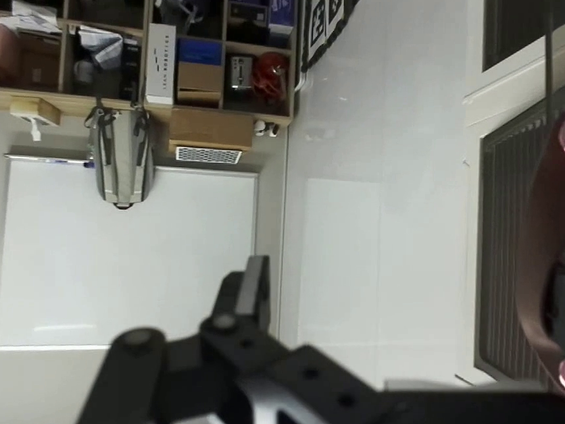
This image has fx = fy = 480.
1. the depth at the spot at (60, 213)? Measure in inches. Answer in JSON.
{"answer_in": 86.6}
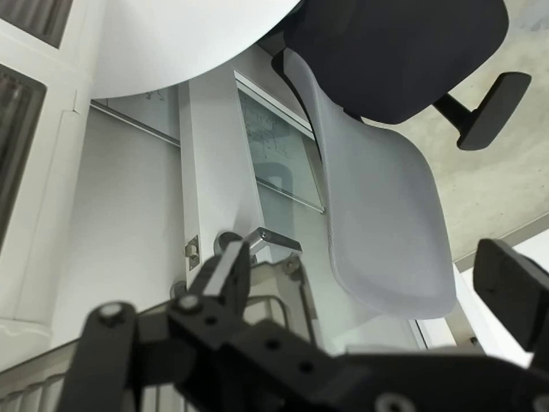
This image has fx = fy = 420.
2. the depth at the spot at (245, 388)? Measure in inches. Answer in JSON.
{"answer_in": 3.8}
